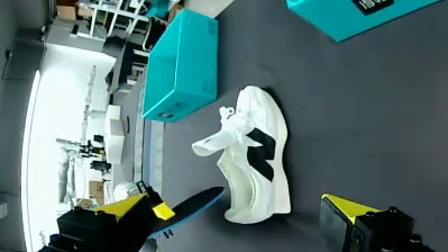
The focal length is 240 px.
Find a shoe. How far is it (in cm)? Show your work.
Location: (253, 136)
Opposite edges: (226, 108), (276, 213)
Span in the image = sqrt((276 - 226)**2 + (213 - 108)**2) = 116 px
Real span ~ 23.9 cm
Depth = focal length * real span / span in the image = 240 * 23.9 / 116 = 49.4 cm
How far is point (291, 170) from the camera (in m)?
0.45
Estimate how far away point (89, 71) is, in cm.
411.3
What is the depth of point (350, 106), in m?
0.36
